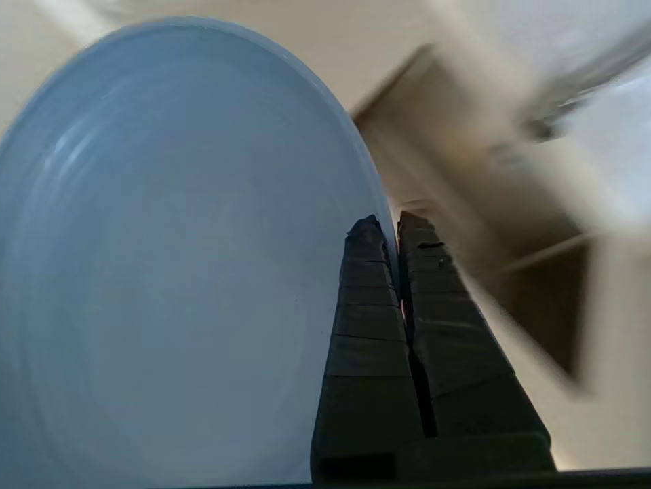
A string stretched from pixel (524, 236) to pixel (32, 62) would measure 87.7 cm.
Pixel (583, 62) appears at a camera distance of 73.9 cm.
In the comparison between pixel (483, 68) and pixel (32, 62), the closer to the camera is pixel (32, 62).
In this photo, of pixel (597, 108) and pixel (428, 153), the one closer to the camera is pixel (597, 108).
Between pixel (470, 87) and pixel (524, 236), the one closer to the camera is pixel (470, 87).
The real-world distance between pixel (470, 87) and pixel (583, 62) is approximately 19.5 cm.
